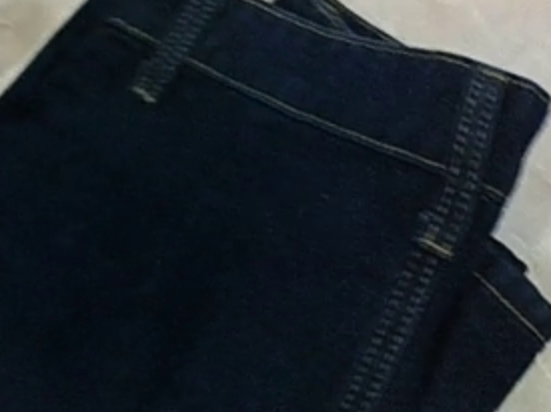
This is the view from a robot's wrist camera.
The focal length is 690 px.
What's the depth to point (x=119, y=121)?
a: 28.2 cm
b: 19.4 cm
a

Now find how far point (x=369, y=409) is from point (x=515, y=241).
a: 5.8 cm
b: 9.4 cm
b

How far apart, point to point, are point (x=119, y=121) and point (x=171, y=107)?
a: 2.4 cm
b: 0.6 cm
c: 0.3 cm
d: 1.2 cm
a

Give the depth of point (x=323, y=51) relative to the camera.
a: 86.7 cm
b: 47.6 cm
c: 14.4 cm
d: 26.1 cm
d

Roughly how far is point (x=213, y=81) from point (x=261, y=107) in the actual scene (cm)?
2.5 cm

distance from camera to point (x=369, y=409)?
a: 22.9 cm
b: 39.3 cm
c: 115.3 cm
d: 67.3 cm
a

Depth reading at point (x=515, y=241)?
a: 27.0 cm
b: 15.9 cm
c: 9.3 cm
a

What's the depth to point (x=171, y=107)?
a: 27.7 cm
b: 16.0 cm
a

